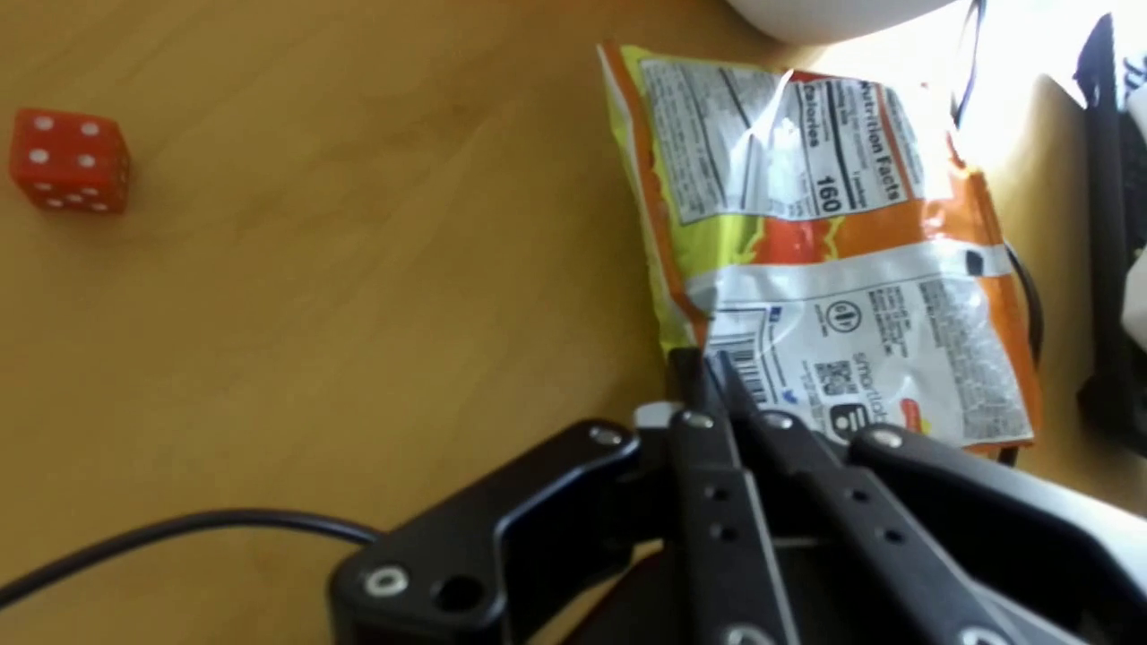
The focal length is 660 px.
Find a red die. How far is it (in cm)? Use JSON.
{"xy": [69, 160], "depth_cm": 12.6}
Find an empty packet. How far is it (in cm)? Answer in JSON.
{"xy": [834, 241], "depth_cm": 17.3}
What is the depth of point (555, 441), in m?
0.119
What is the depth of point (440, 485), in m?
0.151
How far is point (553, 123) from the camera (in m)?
0.190
